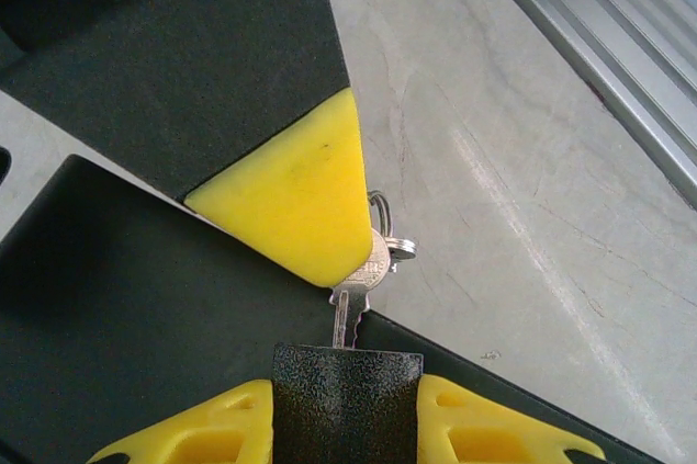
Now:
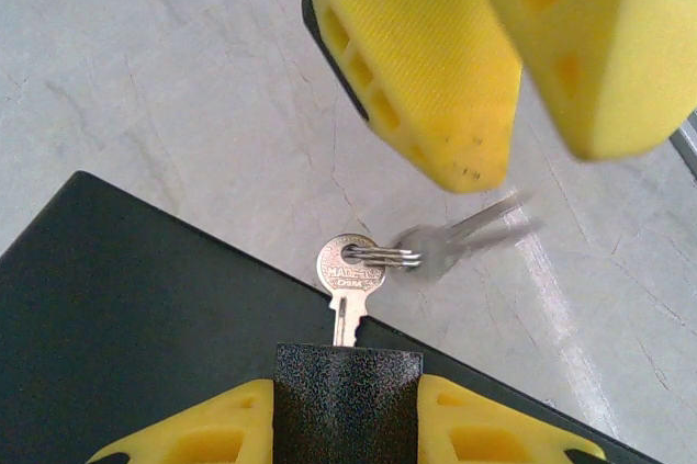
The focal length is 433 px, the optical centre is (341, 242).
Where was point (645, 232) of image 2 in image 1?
[563, 167]
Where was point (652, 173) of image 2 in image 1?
[562, 108]
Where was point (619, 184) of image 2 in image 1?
[532, 125]
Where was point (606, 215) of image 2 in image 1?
[523, 159]
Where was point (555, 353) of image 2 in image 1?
[494, 305]
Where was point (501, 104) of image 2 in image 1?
moved
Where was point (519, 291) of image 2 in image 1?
[450, 252]
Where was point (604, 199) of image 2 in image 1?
[519, 143]
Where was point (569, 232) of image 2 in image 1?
[489, 183]
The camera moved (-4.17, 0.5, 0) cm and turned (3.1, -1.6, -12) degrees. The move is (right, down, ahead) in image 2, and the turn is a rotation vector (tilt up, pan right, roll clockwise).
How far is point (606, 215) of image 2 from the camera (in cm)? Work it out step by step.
Match in image 1: (523, 159)
Lens distortion: small
Without the rotation = (523, 159) rotated by (-3.1, 1.6, 12) degrees = (547, 223)
Disparity in x = 547 - 606 = -59 px
Pixels from centre = 547 - 341 = 206 px
Depth = (focal length · move right - pixels from centre · move ahead) / disparity = (433 · (-4.17) - 206 · 0) / (-59) = (-1805.61 - 0) / (-59) = -1805.61 / (-59) = 30.6 cm
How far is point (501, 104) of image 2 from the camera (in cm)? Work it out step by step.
Match in image 1: it moved, so can't triangulate
Depth by eye ≈ 10.3 cm
